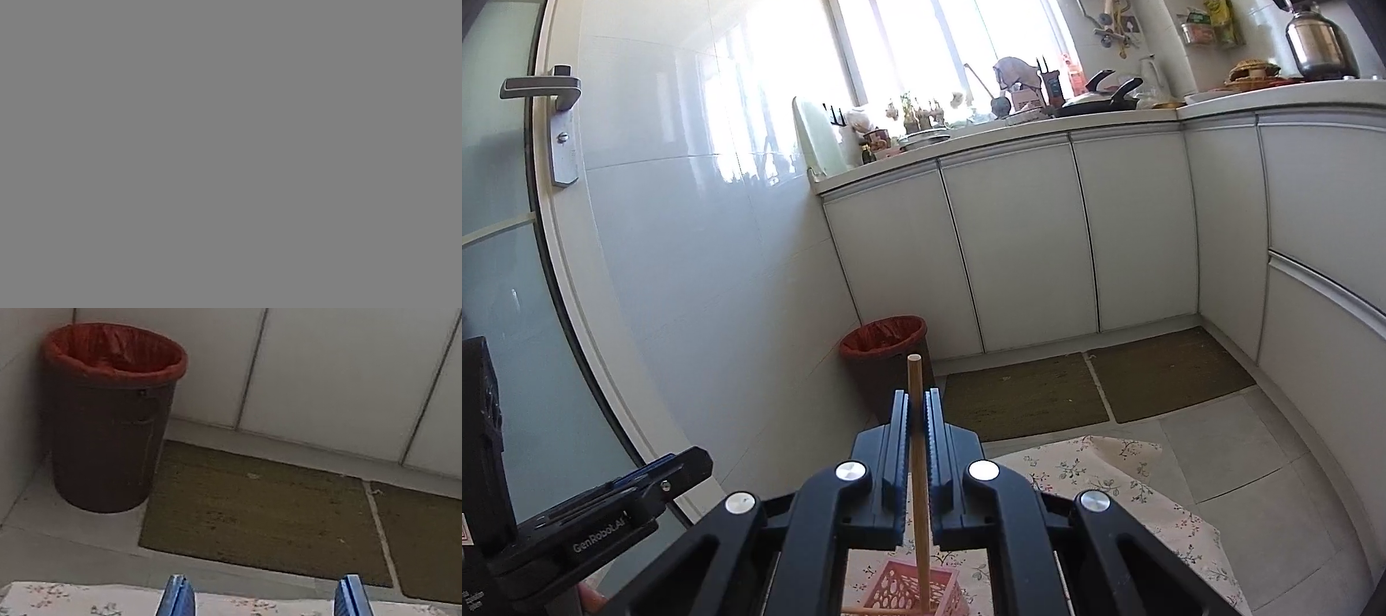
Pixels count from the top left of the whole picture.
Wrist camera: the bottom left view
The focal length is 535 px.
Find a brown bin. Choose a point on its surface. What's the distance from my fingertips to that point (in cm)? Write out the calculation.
Where the fingertips would meet: at (267, 601), depth: about 13.1 cm
Brown bin: at (109, 425), depth: about 88.4 cm
Ahead = object depth - fingertip depth = 88.4 - 13.1 = 75.3 cm
Right of the fingertips: about -27.1 cm
Down from the fingertips: about -9.8 cm
Total distance = sqrt(ahead^2 + right^2 + down^2) = sqrt(75.3^2 + (-27.1)^2 + (-9.8)^2) = 80.6 cm
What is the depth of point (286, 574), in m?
0.978
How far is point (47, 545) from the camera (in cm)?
88.1
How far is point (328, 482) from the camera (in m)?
1.277
